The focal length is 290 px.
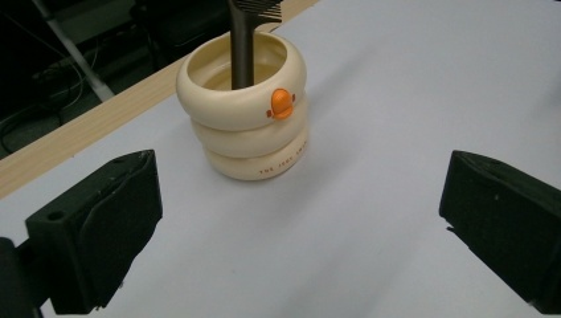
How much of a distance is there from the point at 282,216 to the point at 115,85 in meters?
1.618

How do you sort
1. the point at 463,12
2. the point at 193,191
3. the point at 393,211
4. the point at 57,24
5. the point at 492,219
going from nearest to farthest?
the point at 492,219 → the point at 393,211 → the point at 193,191 → the point at 463,12 → the point at 57,24

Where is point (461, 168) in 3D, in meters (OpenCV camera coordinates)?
(0.052, 0.003, 0.082)

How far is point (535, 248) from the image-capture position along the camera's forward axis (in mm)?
64

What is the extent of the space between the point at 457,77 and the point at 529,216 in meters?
0.320

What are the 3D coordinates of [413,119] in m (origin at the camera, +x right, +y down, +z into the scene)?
(0.137, -0.040, 0.295)

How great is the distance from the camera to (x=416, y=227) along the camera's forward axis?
225 mm

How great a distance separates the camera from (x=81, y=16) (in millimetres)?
1285

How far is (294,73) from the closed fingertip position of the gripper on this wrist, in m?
0.116

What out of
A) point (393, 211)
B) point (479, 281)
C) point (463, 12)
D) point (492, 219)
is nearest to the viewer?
point (492, 219)

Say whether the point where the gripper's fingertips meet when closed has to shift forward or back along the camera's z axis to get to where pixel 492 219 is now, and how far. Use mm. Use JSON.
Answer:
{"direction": "back", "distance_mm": 38}

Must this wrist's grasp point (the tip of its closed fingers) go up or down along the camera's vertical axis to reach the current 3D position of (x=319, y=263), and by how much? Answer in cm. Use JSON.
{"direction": "down", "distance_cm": 7.6}

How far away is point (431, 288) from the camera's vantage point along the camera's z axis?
0.645 feet

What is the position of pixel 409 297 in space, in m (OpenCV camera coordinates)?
(0.088, 0.094, 0.194)

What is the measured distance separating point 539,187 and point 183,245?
0.746ft

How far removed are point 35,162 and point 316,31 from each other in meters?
0.406

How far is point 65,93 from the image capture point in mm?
1520

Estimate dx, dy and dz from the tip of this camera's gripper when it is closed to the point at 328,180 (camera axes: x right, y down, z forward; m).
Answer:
(0.033, 0.018, 0.148)

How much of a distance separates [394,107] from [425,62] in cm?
9.4

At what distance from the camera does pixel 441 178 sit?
0.816 ft

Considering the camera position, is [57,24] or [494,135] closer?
[494,135]

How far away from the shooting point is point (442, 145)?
271 mm

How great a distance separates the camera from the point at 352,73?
1.154ft

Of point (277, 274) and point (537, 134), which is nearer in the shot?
point (277, 274)

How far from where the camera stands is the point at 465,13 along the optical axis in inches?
16.19

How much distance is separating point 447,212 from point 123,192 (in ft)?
0.306
